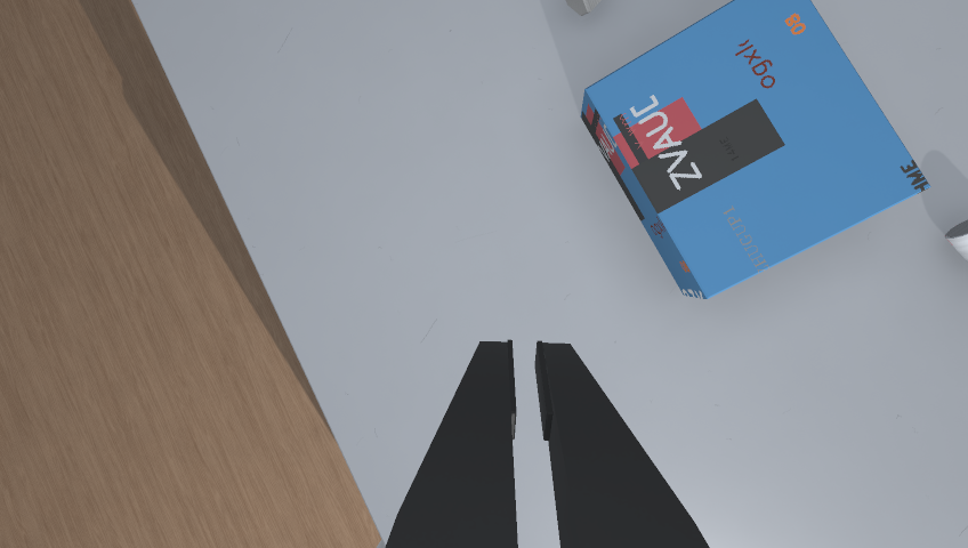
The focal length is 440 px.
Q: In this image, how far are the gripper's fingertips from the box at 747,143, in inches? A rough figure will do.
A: About 6 in from the box at 747,143.
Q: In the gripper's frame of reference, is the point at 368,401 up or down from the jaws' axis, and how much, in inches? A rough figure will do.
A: That's 5 in down, gripper frame.
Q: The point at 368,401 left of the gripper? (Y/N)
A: Y
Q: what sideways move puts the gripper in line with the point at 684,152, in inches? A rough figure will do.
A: Roughly 3 in right.
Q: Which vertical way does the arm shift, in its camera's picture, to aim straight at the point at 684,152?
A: Looks like up.
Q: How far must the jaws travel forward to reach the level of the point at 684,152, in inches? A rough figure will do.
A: Something like 4 in.
